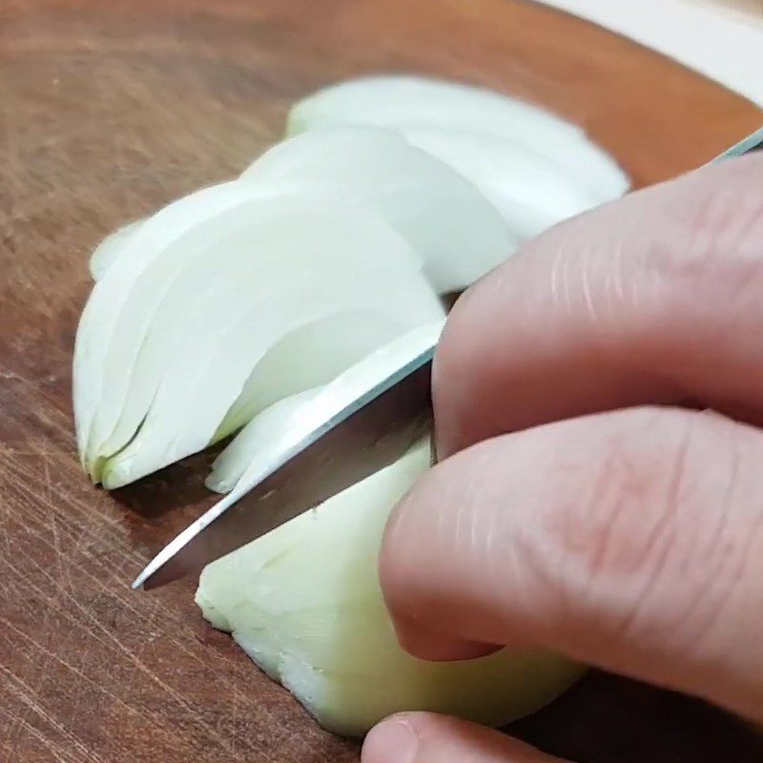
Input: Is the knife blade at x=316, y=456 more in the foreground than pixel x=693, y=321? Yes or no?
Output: no
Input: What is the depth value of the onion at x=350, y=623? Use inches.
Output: 6.4 in
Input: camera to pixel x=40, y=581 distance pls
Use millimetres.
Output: 171 mm
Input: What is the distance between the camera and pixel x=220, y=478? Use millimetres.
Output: 179 mm
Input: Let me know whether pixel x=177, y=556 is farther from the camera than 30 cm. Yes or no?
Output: no
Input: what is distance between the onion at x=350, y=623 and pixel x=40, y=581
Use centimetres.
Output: 3.5 cm
